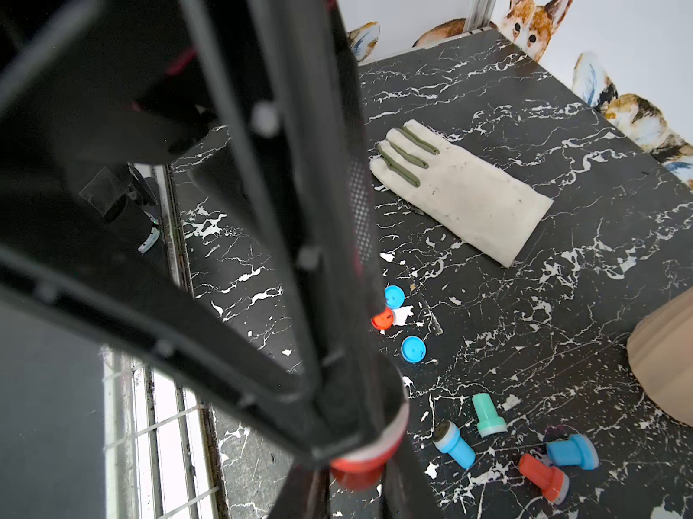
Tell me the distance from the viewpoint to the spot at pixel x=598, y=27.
Approximately 0.477 metres.

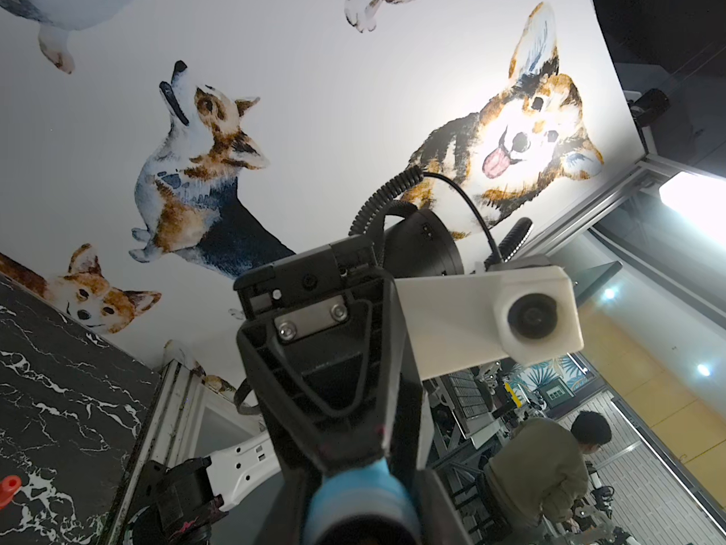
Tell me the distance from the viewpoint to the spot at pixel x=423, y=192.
Approximately 0.662 metres.

